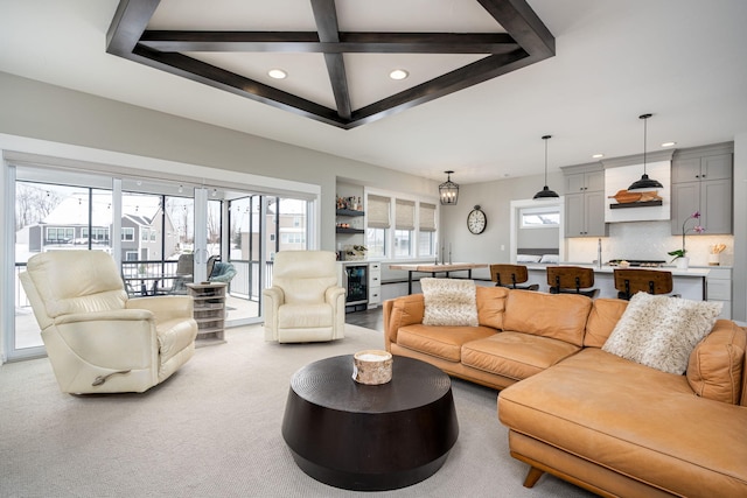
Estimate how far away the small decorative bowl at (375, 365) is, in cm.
191.6
